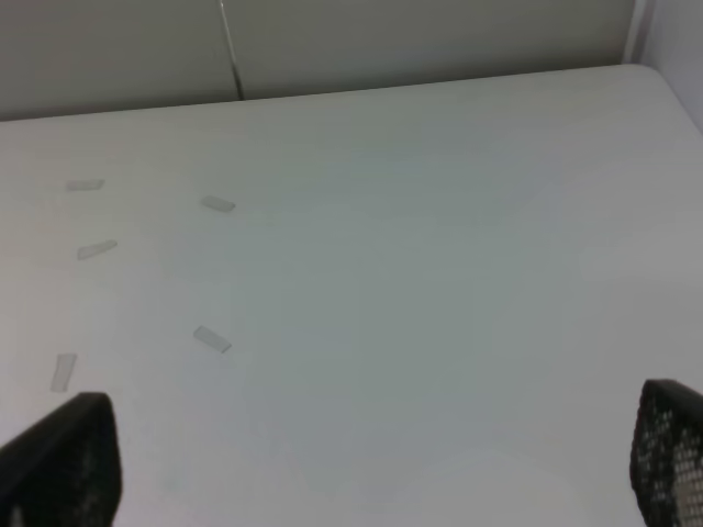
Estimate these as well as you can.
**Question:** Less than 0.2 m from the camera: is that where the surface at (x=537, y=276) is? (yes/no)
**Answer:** No.

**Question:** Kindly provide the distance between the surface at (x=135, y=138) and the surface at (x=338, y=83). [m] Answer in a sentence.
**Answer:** The distance is about 0.215 m.

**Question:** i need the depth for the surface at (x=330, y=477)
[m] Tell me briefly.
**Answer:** About 0.404 m from the camera.

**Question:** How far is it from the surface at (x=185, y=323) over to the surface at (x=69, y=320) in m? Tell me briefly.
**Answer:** Roughly 0.088 m in a straight line.

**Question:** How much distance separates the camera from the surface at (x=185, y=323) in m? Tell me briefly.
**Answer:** Looks like 0.492 m.

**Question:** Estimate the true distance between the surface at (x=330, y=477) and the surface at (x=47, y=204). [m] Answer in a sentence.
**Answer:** My estimate is 0.365 m.

